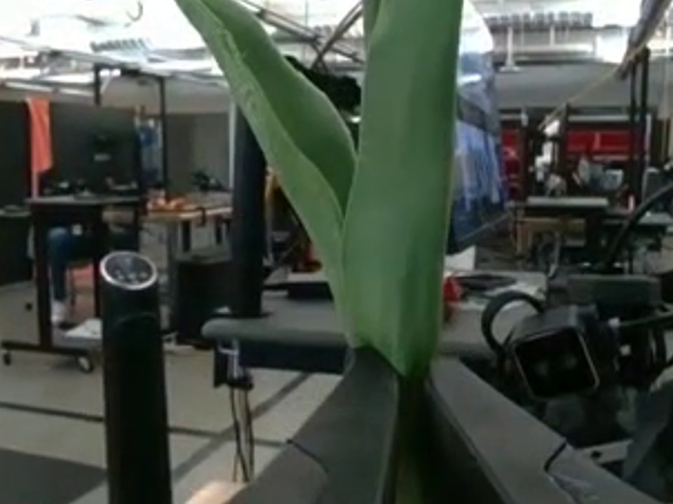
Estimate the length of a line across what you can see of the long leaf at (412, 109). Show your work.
True span ~ 1.3 cm
Edges: (363, 105), (454, 114)
Apparent span = sqrt((454 - 363)**2 + (114 - 105)**2) = 91 px
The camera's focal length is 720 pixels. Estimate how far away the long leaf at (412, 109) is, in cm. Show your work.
Depth = focal length * true span / apparent span = 720 * 1.3 / 91 = 10.3 cm
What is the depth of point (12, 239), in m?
5.728
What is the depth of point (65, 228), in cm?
439.5
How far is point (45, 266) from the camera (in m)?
4.256
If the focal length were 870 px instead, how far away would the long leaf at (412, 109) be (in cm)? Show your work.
Depth = focal length * true span / apparent span = 870 * 1.3 / 91 = 12.4 cm
